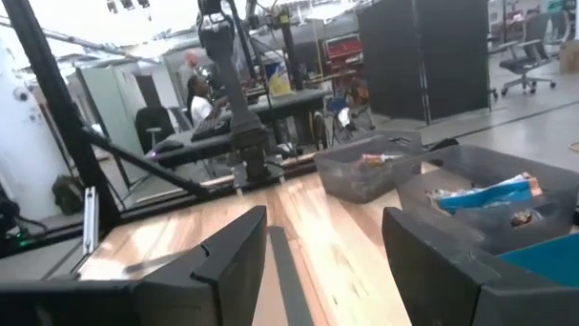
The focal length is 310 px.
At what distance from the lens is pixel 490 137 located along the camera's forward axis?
3.173m

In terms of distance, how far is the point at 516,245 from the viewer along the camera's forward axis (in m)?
0.322

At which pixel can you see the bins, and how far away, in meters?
[486, 197], 0.379 meters

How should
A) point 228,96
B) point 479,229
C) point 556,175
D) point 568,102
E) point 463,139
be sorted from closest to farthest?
point 479,229, point 556,175, point 228,96, point 463,139, point 568,102

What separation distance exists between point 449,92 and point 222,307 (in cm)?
467.7

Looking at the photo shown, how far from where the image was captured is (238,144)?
2.405ft

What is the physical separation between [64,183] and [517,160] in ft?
15.501

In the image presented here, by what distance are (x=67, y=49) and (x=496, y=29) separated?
6.094 meters

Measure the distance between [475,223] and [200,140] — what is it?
1.101 meters

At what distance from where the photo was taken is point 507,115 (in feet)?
12.245

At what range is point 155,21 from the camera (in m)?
4.269

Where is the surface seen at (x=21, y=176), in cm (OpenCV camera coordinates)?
(-316.1, 16.4, 369.3)

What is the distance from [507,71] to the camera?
190.51 inches

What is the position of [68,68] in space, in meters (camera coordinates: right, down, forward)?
(-2.824, -1.210, 3.995)

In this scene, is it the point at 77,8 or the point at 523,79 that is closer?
the point at 77,8

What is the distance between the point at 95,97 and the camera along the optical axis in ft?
13.115

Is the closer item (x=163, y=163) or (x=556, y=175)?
(x=556, y=175)

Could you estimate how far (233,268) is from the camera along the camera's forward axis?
68 millimetres
